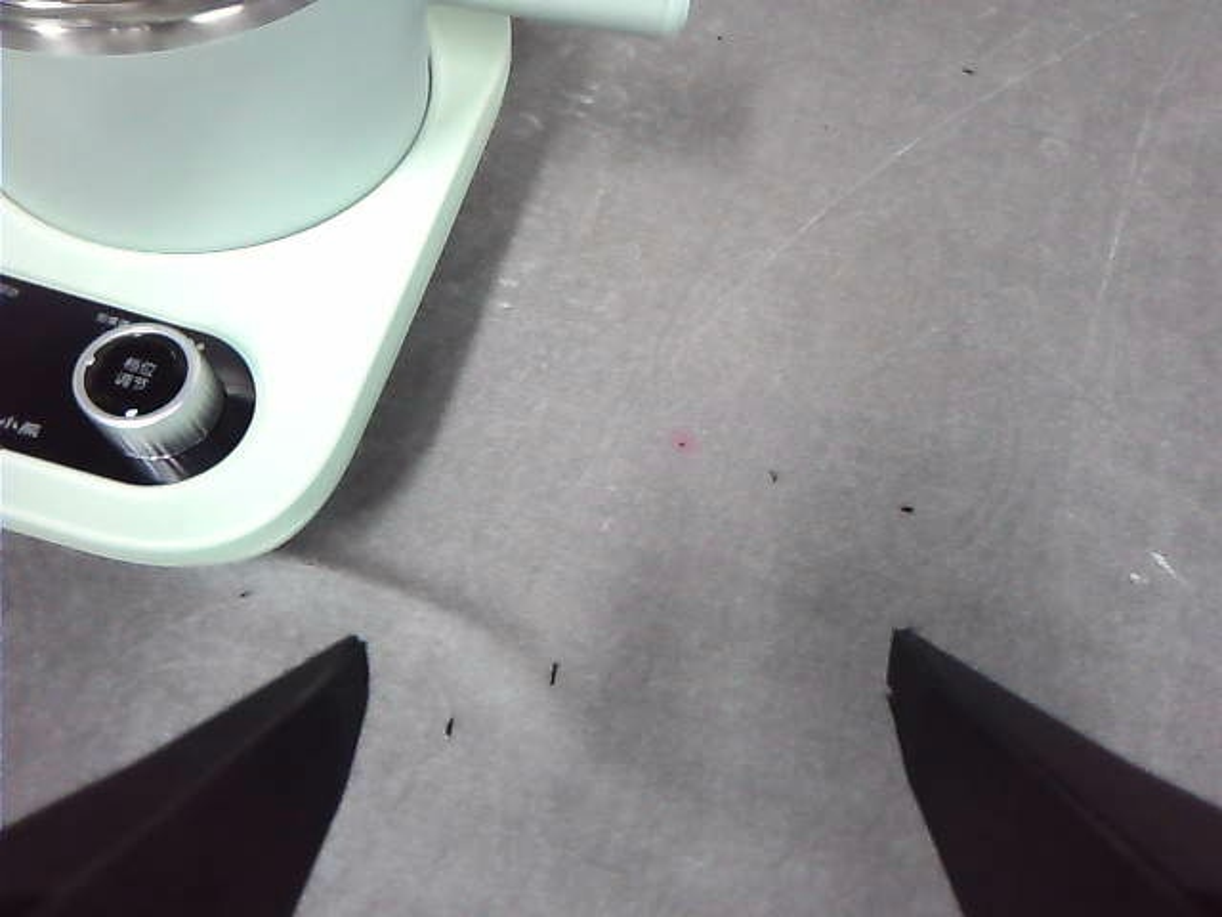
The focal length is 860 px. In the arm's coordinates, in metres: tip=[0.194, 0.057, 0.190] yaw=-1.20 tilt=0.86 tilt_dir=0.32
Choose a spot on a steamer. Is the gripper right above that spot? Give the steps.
Steamer: pixel (210, 132)
Going straight down, the gripper lands at: (590, 798)
Error right in the picture ~ -0.110 m
Error up in the picture ~ 0.153 m
Picture right, in the arm's axes = (cos(yaw), sin(yaw)) = (cos(-1.20), sin(-1.20)) = (0.362, -0.932)
Picture up, in the arm's axes = (-sin(yaw), cos(yaw)) = (0.932, 0.362)
Move = error right * picture right + error up * picture up = -0.110 * (0.362, -0.932) + 0.153 * (0.932, 0.362) = (0.103, 0.158) m
Goal = tip + move = (0.194, 0.057) + (0.103, 0.158) = (0.297, 0.215) m
Distance to move = sqrt(0.103**2 + 0.158**2) = 0.189 m
Lined up (within 0.02 m)? 0.189 >= 0.02, so no
